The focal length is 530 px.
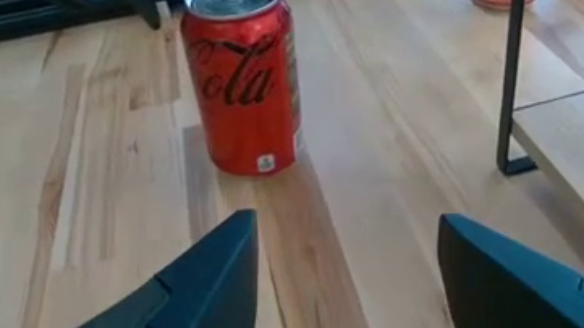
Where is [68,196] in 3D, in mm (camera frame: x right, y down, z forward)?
(-157, 23, 376)

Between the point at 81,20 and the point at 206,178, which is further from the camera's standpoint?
the point at 81,20

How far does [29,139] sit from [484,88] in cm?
36.6

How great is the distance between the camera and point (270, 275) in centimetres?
30.5

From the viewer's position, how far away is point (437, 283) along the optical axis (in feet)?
0.940

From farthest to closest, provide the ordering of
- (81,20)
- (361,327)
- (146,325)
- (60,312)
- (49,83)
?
(81,20)
(49,83)
(60,312)
(361,327)
(146,325)

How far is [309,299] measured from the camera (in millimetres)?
290

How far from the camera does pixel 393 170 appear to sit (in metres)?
0.353

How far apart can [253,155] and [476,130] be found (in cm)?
16.1

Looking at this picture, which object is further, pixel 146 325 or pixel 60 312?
pixel 60 312

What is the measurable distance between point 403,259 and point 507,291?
0.753 ft

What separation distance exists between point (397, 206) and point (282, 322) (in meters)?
0.104

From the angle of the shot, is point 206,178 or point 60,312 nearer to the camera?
point 60,312

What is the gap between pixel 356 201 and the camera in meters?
0.337

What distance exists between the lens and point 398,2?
1.714 feet

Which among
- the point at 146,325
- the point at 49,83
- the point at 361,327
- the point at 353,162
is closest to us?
the point at 146,325

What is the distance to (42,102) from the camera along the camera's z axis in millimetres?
468

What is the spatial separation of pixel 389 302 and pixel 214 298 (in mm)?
230

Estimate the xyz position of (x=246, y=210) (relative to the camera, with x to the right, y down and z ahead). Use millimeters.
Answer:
(-9, 9, 108)

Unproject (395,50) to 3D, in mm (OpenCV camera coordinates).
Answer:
(92, -101, 458)

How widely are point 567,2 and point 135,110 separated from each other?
0.409m

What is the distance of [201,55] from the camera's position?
11.41 inches

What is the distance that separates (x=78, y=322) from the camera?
0.300 metres
